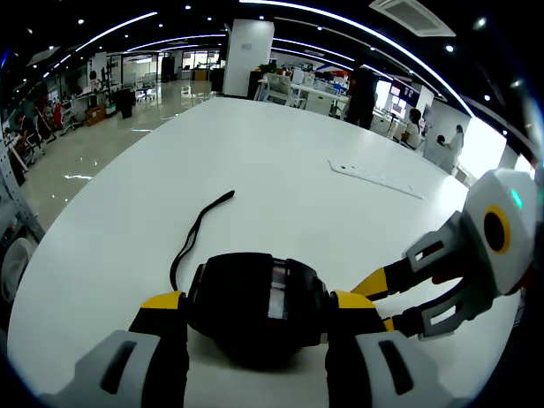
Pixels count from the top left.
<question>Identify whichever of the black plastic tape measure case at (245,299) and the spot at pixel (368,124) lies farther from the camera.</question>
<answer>The spot at pixel (368,124)</answer>
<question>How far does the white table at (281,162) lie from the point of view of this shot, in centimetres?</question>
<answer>35 cm</answer>
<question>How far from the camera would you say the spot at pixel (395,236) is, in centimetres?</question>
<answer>25 cm</answer>
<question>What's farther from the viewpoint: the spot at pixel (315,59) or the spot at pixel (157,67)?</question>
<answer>The spot at pixel (315,59)</answer>
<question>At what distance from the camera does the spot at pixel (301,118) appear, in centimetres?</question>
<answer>66 cm</answer>
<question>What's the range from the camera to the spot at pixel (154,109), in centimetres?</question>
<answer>307 cm</answer>
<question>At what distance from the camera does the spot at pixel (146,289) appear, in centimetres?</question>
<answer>13 cm</answer>
